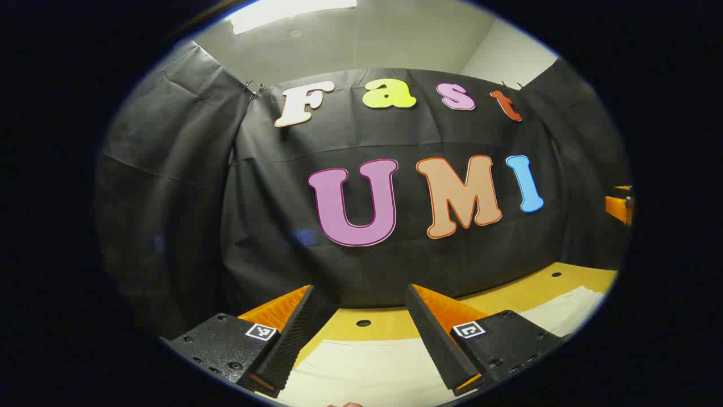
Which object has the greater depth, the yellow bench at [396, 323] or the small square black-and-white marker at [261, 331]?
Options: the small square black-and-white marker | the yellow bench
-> the yellow bench
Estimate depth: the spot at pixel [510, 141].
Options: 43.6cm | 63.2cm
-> 63.2cm
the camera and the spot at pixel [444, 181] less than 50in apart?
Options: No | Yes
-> Yes
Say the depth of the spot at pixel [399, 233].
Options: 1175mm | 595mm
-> 595mm
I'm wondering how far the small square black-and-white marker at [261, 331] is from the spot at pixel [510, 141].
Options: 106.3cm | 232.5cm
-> 106.3cm
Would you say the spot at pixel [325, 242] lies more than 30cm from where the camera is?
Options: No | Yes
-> Yes
